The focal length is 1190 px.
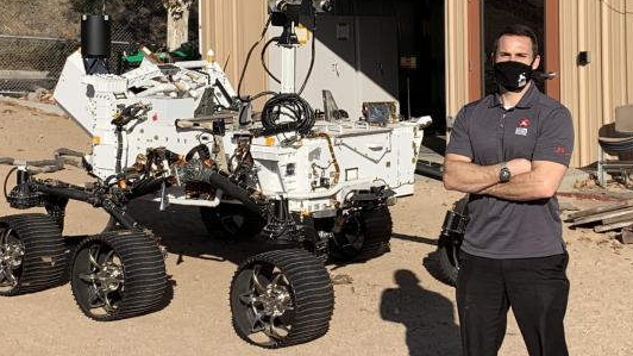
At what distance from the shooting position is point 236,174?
28.2ft

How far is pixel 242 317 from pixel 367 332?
862 millimetres

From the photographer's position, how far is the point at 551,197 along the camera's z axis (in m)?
5.22

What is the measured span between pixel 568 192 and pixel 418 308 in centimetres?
511

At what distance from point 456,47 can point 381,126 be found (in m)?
7.04

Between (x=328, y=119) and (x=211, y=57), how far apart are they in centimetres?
135

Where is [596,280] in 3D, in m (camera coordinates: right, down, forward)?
(2.22, 0.81, 9.46)

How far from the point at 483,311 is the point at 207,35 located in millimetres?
14545

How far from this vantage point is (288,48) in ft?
28.9

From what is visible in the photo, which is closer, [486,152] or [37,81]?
[486,152]

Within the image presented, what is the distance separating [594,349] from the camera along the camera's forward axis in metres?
7.51

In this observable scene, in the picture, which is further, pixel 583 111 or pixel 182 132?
pixel 583 111

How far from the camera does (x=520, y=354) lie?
7390 millimetres

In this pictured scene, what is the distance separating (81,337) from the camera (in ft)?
26.3

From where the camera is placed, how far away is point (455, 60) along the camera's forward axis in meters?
15.8

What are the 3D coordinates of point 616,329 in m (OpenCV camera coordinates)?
(2.01, 1.01, 7.98)

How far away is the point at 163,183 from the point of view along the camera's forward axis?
896cm

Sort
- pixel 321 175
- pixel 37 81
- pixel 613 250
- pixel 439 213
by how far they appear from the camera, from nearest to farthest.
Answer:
pixel 321 175
pixel 613 250
pixel 439 213
pixel 37 81

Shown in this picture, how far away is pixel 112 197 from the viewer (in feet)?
30.8

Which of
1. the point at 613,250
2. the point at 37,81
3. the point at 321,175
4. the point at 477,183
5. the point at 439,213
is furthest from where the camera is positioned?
the point at 37,81

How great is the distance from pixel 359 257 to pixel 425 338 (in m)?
2.32

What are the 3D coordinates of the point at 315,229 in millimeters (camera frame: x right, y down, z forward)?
(-5, 391, 9130)

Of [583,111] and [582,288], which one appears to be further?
[583,111]
